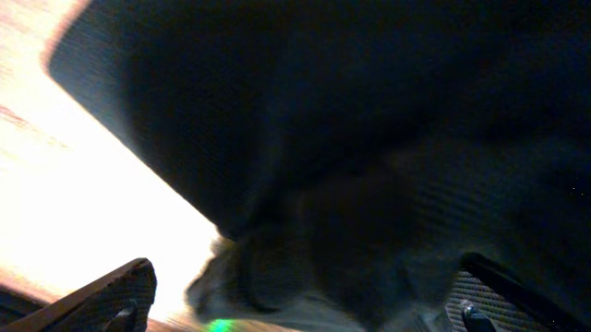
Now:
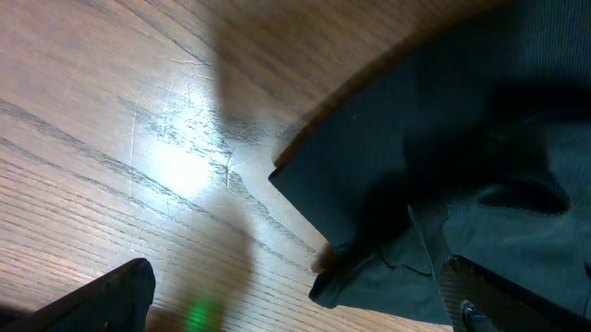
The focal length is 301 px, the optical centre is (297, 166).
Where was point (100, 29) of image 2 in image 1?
out of view
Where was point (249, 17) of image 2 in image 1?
out of view
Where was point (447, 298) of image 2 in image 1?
on the gripper
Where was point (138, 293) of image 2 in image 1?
on the gripper
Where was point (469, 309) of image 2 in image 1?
on the gripper
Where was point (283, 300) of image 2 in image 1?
out of view
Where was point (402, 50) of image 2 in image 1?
out of view
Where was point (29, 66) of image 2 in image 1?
out of view
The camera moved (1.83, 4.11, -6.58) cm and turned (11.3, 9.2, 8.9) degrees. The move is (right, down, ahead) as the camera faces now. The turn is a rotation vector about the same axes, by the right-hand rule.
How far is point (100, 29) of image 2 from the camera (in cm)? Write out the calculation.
Same point in image 1: out of view, so can't triangulate
Estimated depth ≈ 13.8 cm
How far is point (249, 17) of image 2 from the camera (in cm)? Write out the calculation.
Same point in image 1: out of view, so can't triangulate
Estimated depth ≈ 14.2 cm
